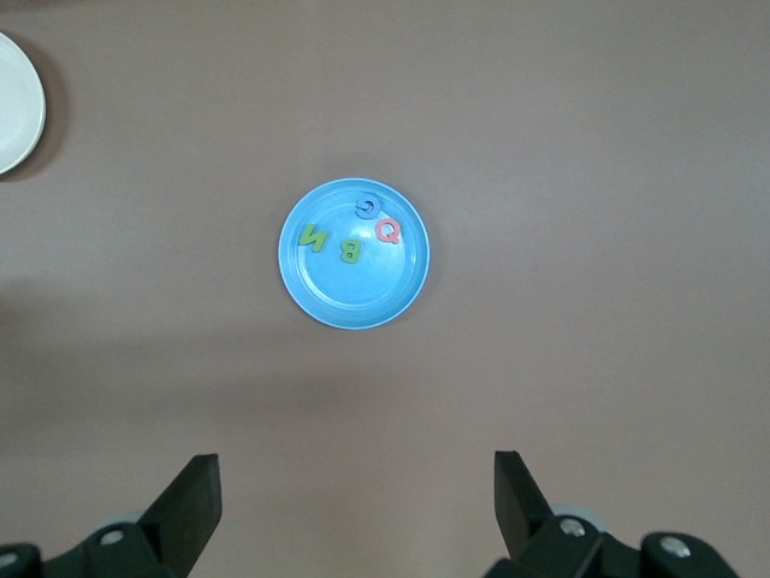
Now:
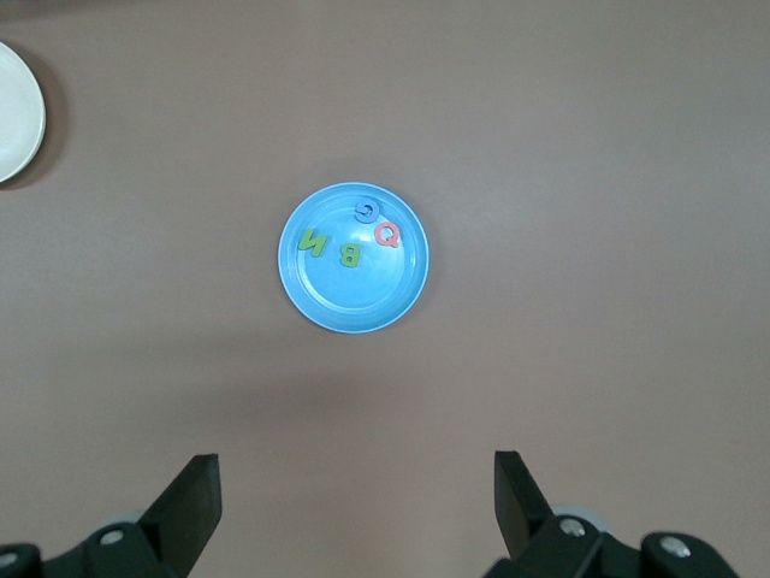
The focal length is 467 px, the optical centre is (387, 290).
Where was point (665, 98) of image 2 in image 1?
[669, 96]
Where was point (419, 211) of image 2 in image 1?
[420, 207]
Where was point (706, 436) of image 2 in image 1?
[705, 436]
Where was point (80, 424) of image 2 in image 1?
[78, 417]
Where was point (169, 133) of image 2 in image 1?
[169, 126]
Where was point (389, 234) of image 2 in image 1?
[389, 230]
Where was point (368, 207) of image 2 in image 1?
[369, 203]
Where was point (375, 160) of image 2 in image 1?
[377, 156]
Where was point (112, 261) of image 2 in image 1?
[112, 255]
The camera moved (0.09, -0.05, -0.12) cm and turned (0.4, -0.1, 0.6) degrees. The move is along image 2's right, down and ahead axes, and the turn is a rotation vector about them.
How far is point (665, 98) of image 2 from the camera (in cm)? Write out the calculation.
Same point in image 1: (669, 96)
Lens distortion: small
With the camera's turn undone = (669, 96) rotated by (-0.4, 0.1, -0.6) degrees = (667, 97)
Shift in x = 667 − 665 = 2 px, too small to triangulate
Estimated depth ≈ 62.2 cm
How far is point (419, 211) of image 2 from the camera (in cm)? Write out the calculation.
Same point in image 1: (420, 207)
Lens distortion: small
With the camera's turn undone = (420, 207) rotated by (-0.4, 0.1, -0.6) degrees = (420, 210)
Shift in x = 420 − 419 = 1 px, too small to triangulate
Estimated depth ≈ 63.3 cm
